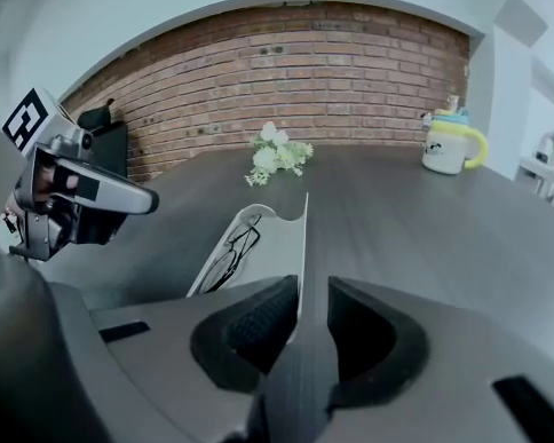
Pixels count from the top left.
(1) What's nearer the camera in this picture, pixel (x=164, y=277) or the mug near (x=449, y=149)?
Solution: pixel (x=164, y=277)
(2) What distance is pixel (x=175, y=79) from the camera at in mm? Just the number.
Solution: 697
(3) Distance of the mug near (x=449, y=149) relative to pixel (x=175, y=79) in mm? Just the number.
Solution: 1218
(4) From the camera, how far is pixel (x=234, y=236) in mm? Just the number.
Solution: 234
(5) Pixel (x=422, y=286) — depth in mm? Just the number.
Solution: 128
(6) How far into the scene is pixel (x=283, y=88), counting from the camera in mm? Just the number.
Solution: 663
